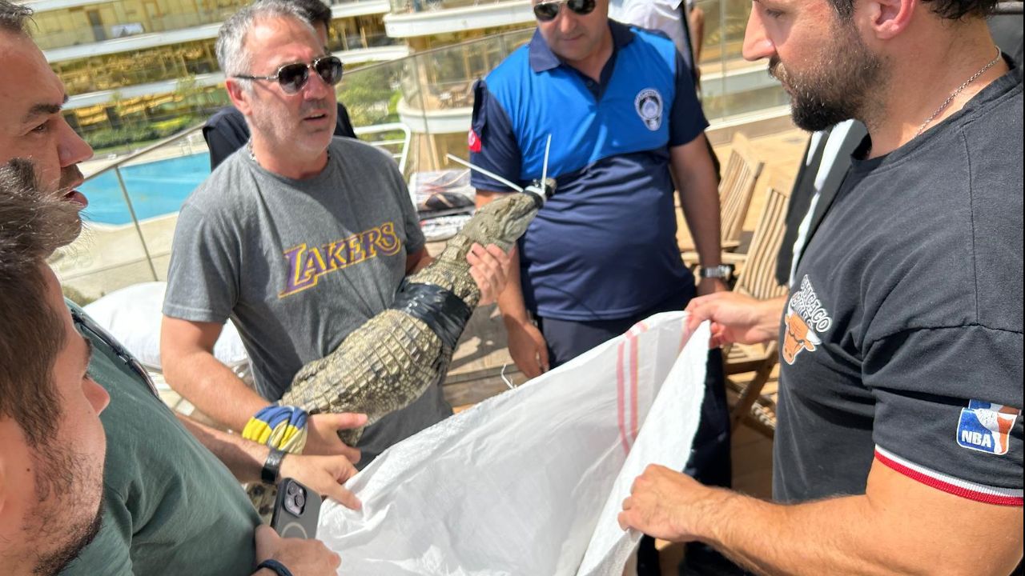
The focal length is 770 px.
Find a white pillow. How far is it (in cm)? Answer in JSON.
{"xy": [145, 325], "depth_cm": 213.6}
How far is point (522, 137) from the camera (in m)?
1.65
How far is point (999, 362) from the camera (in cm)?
74.9
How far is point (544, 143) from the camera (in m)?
1.65
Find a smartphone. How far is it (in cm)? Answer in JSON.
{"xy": [295, 510], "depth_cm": 98.2}
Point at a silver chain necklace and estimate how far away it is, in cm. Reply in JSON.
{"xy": [958, 92], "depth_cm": 87.3}
